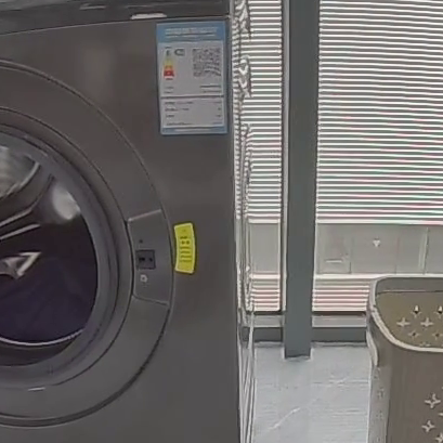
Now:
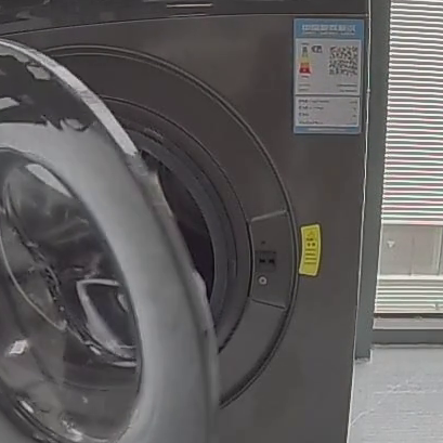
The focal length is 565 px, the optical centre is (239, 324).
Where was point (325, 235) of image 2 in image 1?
[198, 233]
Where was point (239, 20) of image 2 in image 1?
[106, 27]
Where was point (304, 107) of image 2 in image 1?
[170, 109]
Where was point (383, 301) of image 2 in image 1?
[326, 300]
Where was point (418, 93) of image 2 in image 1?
[354, 92]
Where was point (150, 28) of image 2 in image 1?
[24, 40]
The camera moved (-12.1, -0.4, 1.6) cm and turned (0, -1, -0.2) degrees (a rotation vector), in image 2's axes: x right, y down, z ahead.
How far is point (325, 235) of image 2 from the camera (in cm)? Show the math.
Same point in image 1: (198, 233)
Lens distortion: small
Corrected for the turn = (198, 233) rotated by (0, 1, 0.2) degrees = (208, 233)
Disparity in x = 208 - 325 = -117 px
Pixels from centre = 208 - 239 = -31 px
Depth = (focal length * move right - pixels from centre * move ahead) / disparity = (565 * (-12.1) - (-31) * 1.6) / (-117) = (-6836.5 - (-49.6)) / (-117) = -6786.9 / (-117) = 58.0 cm
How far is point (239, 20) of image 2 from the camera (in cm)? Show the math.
Same point in image 1: (106, 27)
Lens distortion: too large to triangulate
Depth by eye: about 48.9 cm
